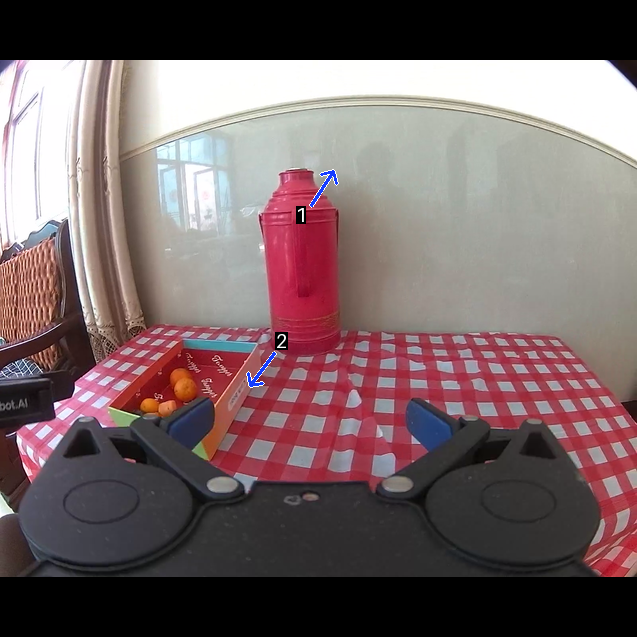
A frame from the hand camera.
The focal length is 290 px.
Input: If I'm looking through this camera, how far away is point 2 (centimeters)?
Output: ~48.4 centimeters.
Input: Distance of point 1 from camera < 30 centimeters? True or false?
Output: False.
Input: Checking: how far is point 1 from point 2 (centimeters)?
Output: ~47.4 centimeters.
